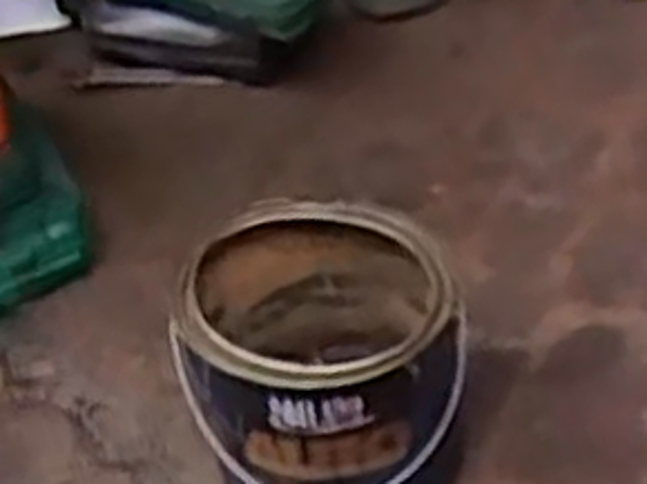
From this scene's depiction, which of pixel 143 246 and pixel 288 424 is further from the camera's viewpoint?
pixel 143 246

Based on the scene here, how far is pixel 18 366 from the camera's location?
3.297 feet

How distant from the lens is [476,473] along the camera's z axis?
0.906 m

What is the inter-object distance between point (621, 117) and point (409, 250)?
0.313 m

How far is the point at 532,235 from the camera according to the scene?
104.9cm

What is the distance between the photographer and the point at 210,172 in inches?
43.12

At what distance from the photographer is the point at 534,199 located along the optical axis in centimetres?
107.1

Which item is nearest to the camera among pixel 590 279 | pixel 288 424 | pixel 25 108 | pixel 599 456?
pixel 288 424

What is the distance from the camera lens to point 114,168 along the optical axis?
1.121 meters

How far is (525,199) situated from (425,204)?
7.5cm

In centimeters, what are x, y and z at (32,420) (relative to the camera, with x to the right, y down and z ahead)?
(-18.6, 11.4, 97.2)

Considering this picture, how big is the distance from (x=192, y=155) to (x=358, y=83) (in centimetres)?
13.6

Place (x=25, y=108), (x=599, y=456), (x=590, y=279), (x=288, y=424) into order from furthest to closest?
(x=25, y=108) → (x=590, y=279) → (x=599, y=456) → (x=288, y=424)

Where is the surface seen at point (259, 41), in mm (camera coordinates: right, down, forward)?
(-49, -156, 1140)

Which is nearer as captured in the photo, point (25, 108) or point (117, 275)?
point (117, 275)

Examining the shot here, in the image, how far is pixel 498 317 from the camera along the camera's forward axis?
1.029m

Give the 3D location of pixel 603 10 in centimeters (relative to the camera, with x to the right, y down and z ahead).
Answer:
(23.6, -19.6, 121.4)

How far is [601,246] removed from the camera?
1.035 meters

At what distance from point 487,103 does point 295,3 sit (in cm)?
16.6

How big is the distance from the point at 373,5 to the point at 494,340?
35.8 centimetres

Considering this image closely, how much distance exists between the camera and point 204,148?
3.665 ft

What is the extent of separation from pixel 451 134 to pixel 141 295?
0.258m

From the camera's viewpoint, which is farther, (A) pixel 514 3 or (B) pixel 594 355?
(A) pixel 514 3
